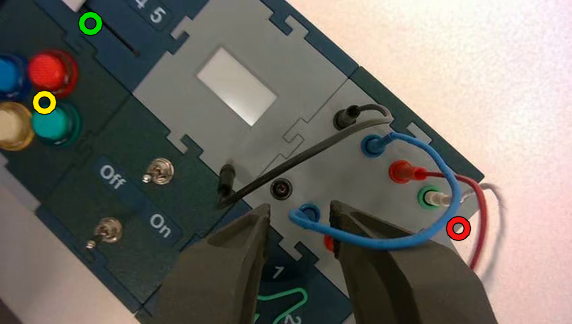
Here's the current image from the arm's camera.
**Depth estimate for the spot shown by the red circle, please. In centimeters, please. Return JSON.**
{"result_cm": 17.0}

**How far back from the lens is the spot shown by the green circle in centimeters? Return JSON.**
{"result_cm": 19.0}

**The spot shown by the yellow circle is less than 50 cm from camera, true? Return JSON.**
{"result": true}

